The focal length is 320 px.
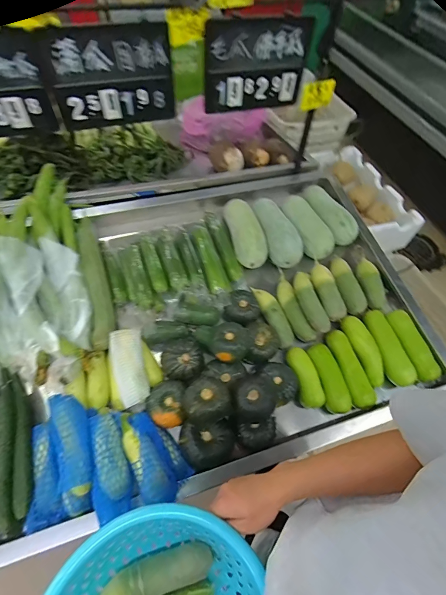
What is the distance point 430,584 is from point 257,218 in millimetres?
929

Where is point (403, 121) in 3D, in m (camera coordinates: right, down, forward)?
(1.222, -1.195, 2.138)

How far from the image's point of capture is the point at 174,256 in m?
0.920

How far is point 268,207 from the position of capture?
3.289 ft

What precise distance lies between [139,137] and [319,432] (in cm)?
140.0

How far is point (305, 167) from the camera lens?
1246 mm

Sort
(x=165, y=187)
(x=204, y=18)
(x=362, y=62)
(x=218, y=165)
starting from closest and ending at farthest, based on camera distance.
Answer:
(x=204, y=18)
(x=165, y=187)
(x=218, y=165)
(x=362, y=62)

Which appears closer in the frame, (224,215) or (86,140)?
(224,215)

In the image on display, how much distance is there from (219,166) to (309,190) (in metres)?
0.354

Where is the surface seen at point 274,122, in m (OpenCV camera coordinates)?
(0.249, -0.842, 1.518)

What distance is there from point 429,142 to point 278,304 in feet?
6.124

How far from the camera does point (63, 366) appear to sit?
30.10 inches

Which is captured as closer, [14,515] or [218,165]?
[14,515]

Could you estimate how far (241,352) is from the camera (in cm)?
77.1

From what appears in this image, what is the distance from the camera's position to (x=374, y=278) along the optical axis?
101.1 centimetres

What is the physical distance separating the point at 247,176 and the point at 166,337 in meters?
0.663

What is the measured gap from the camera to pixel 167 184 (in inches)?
43.26

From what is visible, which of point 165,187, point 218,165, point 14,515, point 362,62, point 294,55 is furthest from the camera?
point 362,62

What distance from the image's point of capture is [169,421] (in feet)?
2.382

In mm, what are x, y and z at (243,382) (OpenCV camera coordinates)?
(50, 204, 755)

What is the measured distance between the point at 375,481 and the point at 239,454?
0.434 metres

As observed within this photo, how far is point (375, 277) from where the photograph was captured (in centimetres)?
100.9
